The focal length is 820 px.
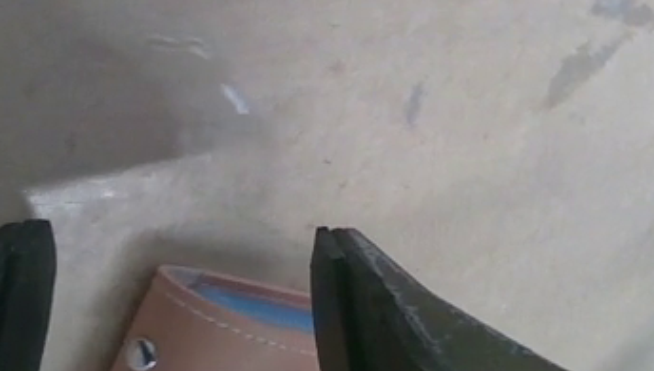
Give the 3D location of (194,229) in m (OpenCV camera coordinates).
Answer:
(-0.028, 0.009, 0.174)

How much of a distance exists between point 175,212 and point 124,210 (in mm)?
12

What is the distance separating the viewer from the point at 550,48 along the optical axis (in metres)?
0.23

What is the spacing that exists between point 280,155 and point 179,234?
2.8cm

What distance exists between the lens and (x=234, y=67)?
164 millimetres

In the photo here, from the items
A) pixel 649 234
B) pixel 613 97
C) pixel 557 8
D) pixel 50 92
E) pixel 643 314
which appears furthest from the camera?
pixel 643 314

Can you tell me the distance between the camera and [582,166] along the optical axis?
265mm

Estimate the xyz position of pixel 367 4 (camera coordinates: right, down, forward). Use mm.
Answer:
(9, -40, 180)

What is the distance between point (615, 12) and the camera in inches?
9.60

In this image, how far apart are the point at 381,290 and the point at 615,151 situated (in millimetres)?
187

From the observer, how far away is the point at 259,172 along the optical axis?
7.07 inches

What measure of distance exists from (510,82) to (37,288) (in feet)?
0.45

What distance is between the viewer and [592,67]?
247mm

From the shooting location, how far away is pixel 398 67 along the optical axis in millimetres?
195

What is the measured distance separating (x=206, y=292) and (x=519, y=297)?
0.13m

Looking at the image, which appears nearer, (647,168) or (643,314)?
(647,168)

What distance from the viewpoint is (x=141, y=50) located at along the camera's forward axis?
148 mm

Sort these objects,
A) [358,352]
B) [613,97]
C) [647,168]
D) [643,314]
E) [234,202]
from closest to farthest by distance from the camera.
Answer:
[358,352] → [234,202] → [613,97] → [647,168] → [643,314]

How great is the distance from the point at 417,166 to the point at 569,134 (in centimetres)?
6.3

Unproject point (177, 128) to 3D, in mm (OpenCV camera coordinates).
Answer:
(-30, -11, 161)

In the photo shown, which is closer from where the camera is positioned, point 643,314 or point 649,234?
point 649,234

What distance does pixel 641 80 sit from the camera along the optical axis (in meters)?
0.27

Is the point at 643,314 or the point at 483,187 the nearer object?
the point at 483,187
